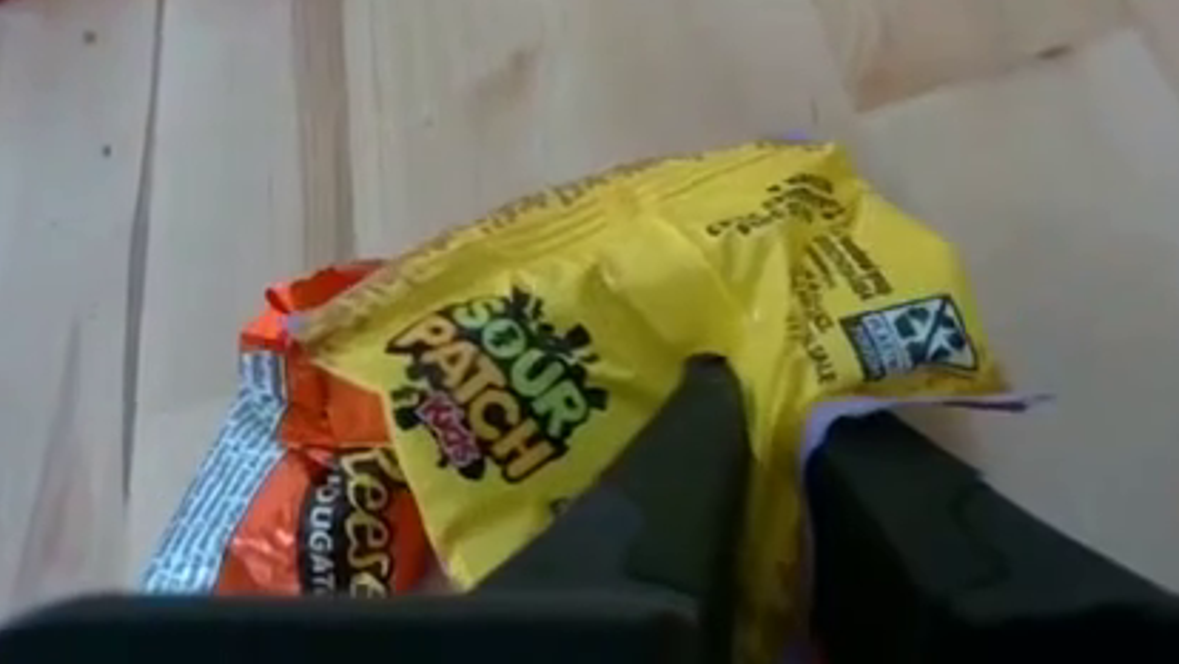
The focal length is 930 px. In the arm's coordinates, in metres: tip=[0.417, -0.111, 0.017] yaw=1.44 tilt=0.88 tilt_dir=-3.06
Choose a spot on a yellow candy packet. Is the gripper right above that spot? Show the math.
Yellow candy packet: at (650, 323)
Spot straight below the gripper: (762, 401)
Gap right in the picture ≈ -0.010 m
Gap up in the picture ≈ 0.006 m
Picture right, in the arm's axes = (cos(yaw), sin(yaw)) = (cos(1.44), sin(1.44)) = (0.130, 0.991)
Picture up, in the arm's axes = (-sin(yaw), cos(yaw)) = (-0.991, 0.130)
Move = gap right · picture right + gap up · picture up = -0.010 · (0.130, 0.991) + 0.006 · (-0.991, 0.130) = (-0.007, -0.009) m
Goal = tip + move = (0.417, -0.111) + (-0.007, -0.009) = (0.410, -0.120) m
Distance to move = √((-0.007)² + (-0.009)²) = 0.011 m
Lined up (within 0.02 m)? 0.011 < 0.02, so yes
